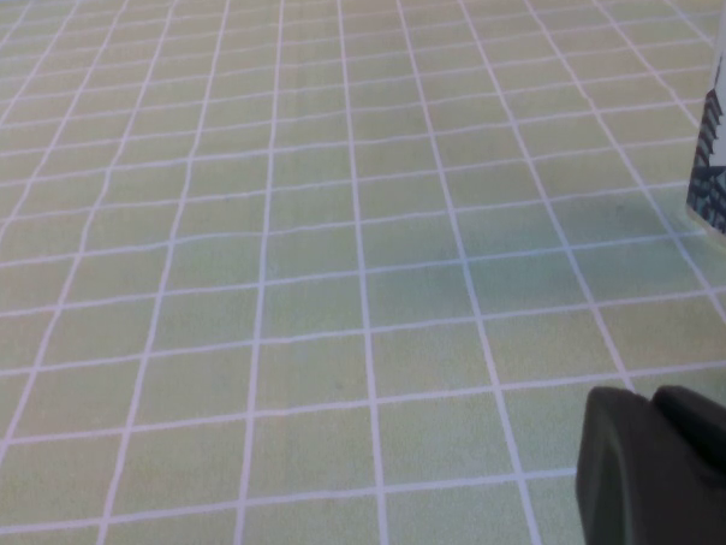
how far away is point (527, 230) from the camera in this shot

Approximately 34.0 centimeters.

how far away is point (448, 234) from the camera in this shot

Approximately 34.5 centimeters.

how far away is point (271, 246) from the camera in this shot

Approximately 35.2 centimeters.

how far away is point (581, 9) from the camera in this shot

Approximately 52.7 centimeters.

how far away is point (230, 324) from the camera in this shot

Approximately 31.3 centimeters.

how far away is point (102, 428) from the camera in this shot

Approximately 27.6 centimeters.

